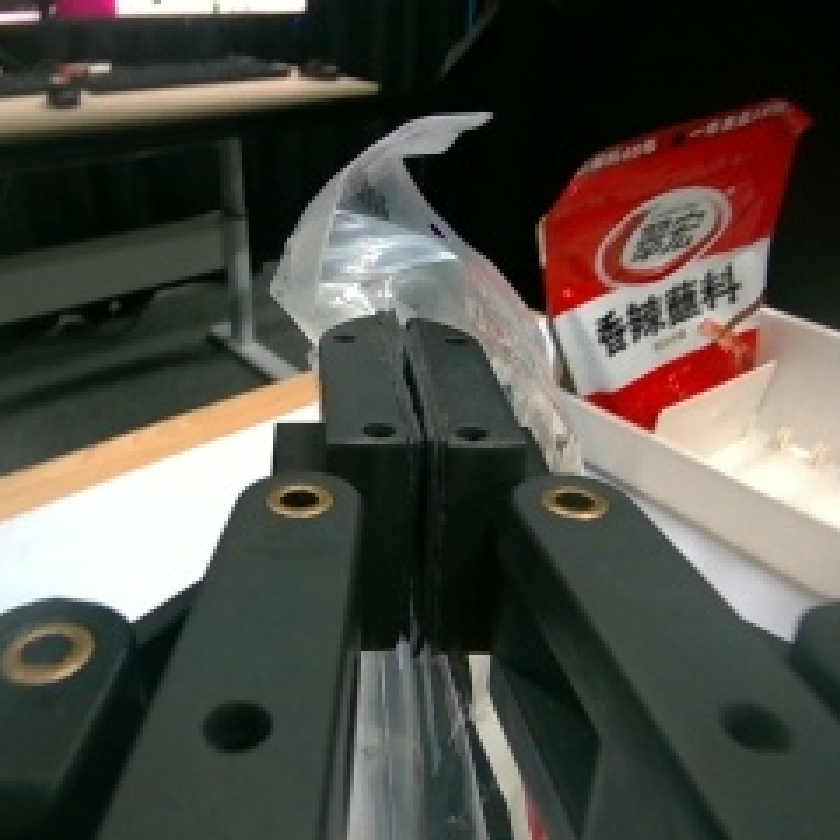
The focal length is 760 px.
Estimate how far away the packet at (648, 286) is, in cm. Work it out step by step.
Real span: about 17.3 cm
Endpoints: (619, 410), (688, 125)
Apparent span = sqrt((688 - 619)^2 + (410 - 125)^2) = 293 px
Depth = focal length * real span / apparent span = 760 * 17.3 / 293 = 44.9 cm
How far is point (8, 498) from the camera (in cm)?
49.9
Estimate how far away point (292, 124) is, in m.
1.361
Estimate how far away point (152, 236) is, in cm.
186.7
